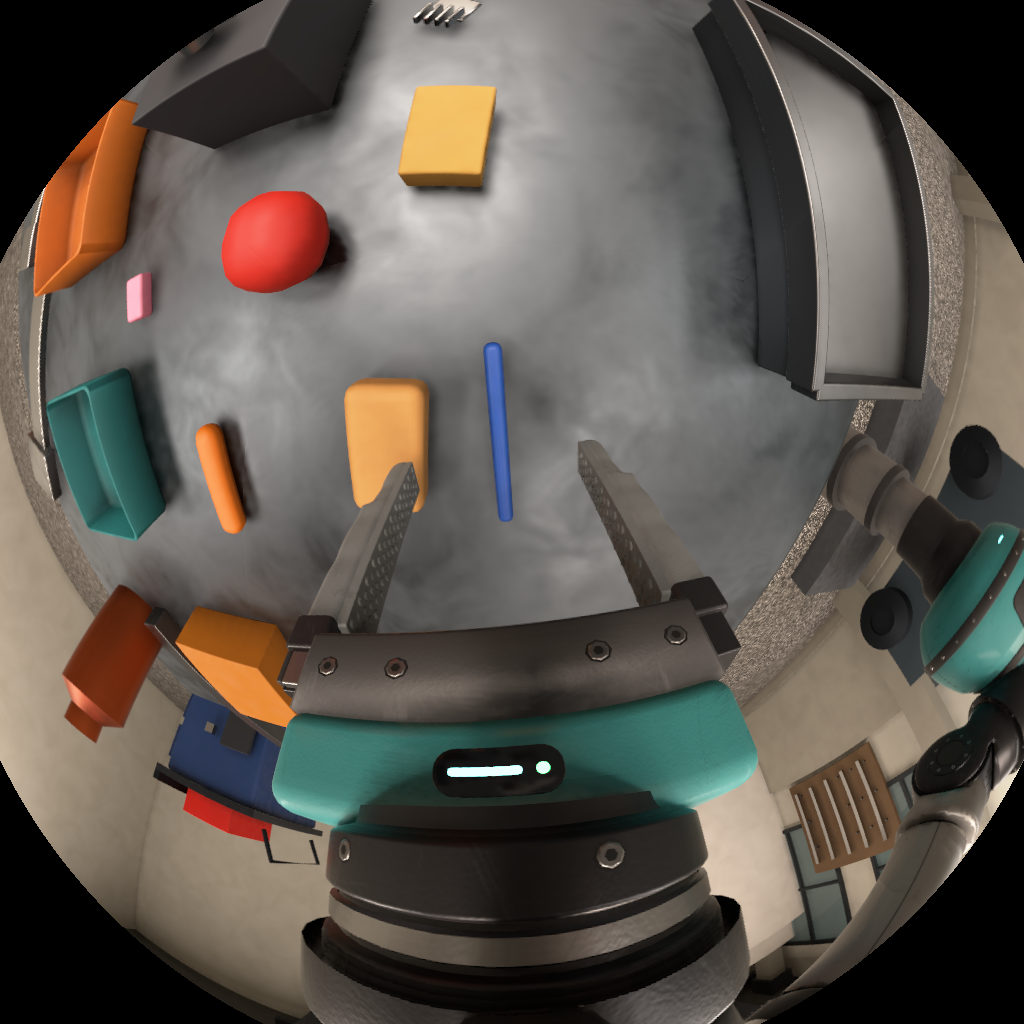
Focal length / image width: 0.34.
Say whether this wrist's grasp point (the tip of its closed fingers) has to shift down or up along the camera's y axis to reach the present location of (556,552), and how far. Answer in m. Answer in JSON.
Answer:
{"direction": "down", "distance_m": 0.053}

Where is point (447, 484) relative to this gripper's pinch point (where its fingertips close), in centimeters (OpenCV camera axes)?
(-3.4, 0.5, 5.2)

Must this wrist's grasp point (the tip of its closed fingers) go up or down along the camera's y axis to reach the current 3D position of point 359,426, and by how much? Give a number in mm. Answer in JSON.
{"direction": "up", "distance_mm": 22}

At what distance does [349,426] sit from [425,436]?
0.042 m

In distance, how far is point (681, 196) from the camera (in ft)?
0.393

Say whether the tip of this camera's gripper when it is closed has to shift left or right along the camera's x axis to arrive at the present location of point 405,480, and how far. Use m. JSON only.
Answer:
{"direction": "left", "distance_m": 0.040}

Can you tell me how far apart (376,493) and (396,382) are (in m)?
0.064

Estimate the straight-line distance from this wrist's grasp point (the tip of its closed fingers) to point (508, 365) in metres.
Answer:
0.060

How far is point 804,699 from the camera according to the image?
2.252 meters

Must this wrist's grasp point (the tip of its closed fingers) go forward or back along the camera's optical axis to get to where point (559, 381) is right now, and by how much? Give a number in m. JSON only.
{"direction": "forward", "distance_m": 0.019}

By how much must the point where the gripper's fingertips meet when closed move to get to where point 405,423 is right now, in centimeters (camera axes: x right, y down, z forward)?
(-4.7, -2.2, -0.1)

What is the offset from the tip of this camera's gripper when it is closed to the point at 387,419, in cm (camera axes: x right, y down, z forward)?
(-5.6, -2.4, -0.3)

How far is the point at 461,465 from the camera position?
21.2 centimetres

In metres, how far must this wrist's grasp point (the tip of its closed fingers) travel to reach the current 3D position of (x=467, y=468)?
0.051

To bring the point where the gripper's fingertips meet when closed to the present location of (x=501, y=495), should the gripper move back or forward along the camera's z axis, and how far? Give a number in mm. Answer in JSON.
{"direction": "forward", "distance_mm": 48}

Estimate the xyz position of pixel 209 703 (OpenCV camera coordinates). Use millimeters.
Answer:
(-1541, 975, 1061)

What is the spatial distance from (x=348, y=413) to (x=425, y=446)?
47mm

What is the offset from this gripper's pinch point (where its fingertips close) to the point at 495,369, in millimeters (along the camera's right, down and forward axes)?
(-1, -53, 4)

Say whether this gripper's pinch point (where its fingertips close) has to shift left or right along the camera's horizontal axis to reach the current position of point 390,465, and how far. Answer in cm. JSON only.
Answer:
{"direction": "left", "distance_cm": 5.8}

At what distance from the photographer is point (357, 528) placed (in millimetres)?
115
